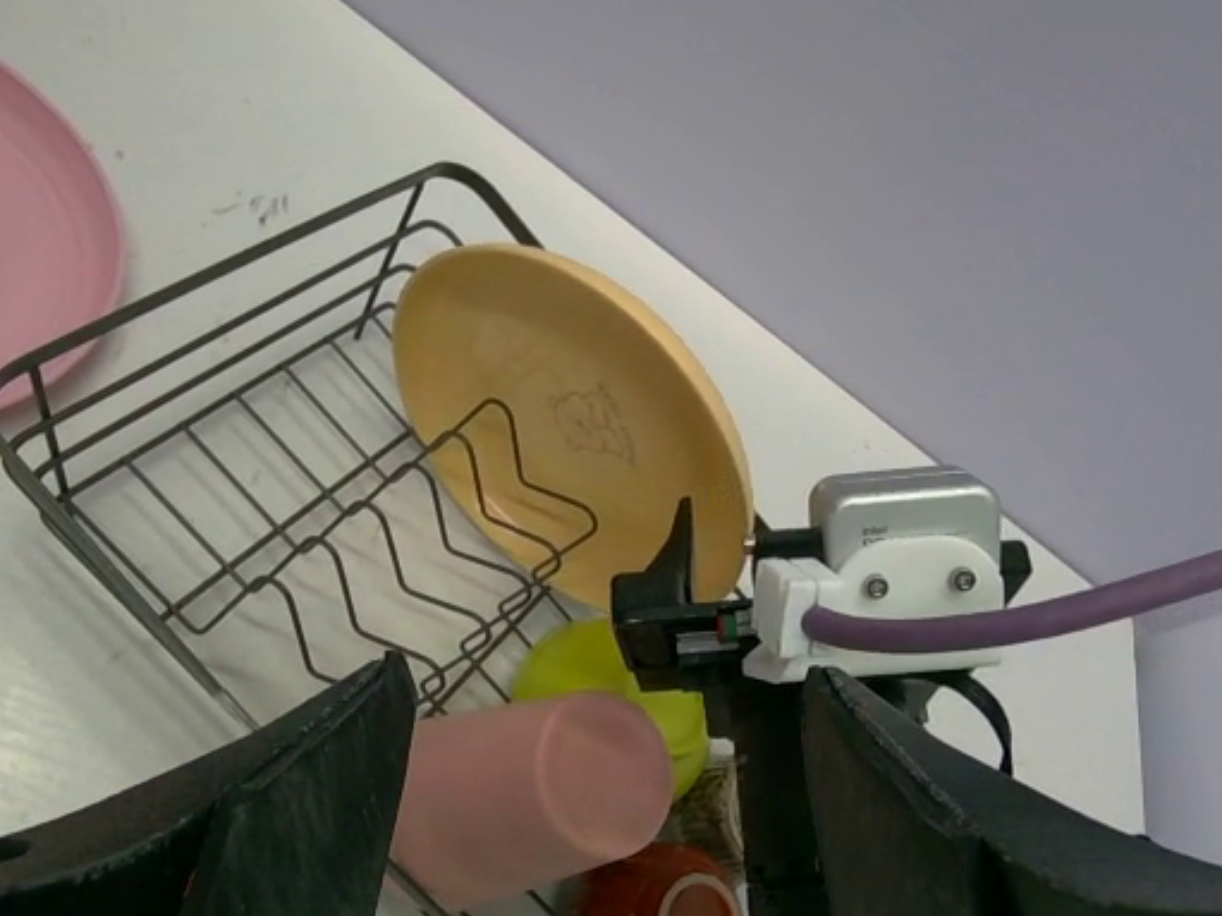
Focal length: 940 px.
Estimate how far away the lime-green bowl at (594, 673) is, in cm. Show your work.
Physical size ≈ 9.9 cm
Opposite edges: (536, 643), (708, 747)
Size in the image = √((708 - 536)² + (747 - 643)²) = 201 px
Depth = focal length × physical size / size in the image = 940 × 9.9 / 201 = 46.3 cm
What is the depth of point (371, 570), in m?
0.470
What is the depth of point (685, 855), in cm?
44.0
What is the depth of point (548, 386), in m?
0.425
